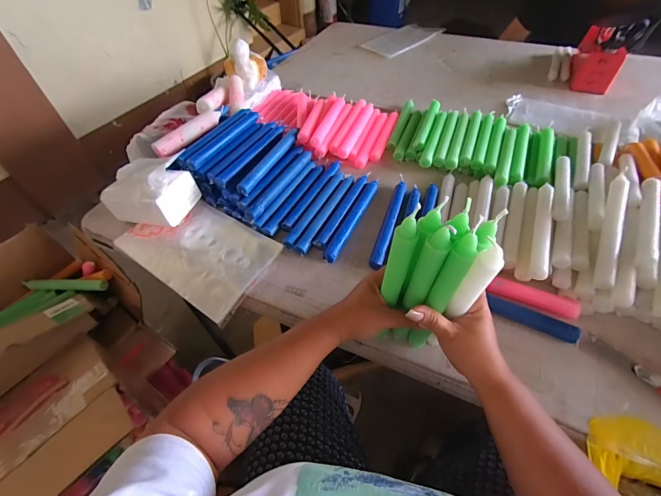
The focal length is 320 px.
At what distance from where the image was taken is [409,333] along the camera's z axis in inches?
16.86

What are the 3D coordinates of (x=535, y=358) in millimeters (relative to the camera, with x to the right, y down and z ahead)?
(262, 141, 408)

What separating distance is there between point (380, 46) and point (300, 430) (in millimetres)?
1146

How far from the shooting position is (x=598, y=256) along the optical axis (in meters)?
0.440

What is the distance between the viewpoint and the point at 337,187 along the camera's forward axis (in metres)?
0.602

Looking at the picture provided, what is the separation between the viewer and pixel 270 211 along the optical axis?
1.828ft

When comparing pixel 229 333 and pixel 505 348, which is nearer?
pixel 505 348

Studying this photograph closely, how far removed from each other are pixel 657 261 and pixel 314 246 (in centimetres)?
47.2

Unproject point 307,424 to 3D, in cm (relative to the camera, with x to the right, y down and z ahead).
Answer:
(-3.8, 28.7, 52.1)

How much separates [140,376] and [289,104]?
0.769m

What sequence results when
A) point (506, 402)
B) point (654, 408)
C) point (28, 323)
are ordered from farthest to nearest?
point (28, 323)
point (654, 408)
point (506, 402)

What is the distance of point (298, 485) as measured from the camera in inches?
9.79

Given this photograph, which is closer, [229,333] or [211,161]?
[211,161]

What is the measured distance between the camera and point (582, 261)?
0.459 meters

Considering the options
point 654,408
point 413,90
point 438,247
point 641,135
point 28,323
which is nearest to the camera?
point 438,247

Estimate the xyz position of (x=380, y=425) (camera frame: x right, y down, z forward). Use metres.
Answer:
(0.135, 0.478, 0.860)

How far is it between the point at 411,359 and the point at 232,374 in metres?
0.230

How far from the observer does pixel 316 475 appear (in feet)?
0.859

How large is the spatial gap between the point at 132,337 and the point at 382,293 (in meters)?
0.649

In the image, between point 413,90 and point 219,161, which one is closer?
point 219,161

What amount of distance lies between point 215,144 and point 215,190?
0.298ft

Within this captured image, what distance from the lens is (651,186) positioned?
50.7cm

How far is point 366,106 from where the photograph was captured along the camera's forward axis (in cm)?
76.9
